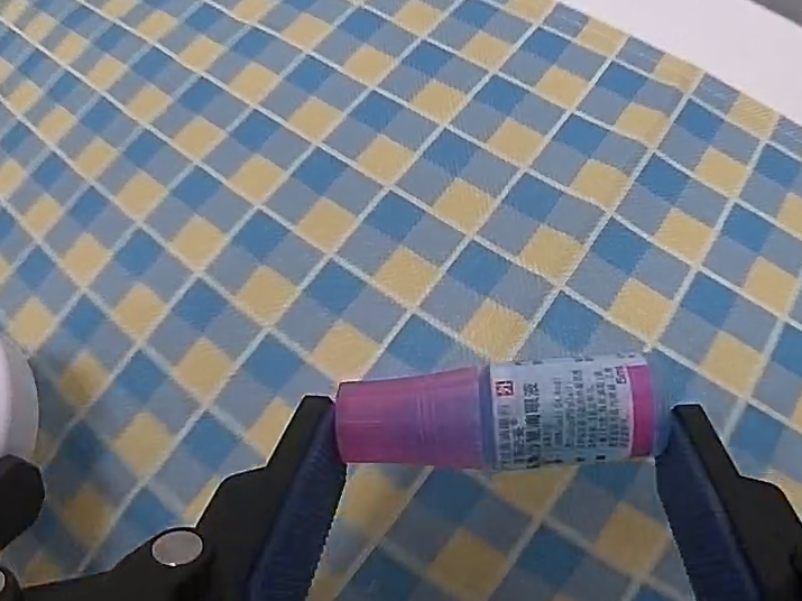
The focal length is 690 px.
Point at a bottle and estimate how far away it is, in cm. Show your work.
Position in the image: (512, 414)
Opposite edges: (498, 363), (504, 467)
Apparent size = √((504 − 498)² + (467 − 363)²) = 104 px
Real size ≈ 1.8 cm
Distance = focal length × real size / apparent size = 690 × 1.8 / 104 = 11.9 cm
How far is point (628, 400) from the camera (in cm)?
11.1
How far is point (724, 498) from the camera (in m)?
0.087
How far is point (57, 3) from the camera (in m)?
0.250
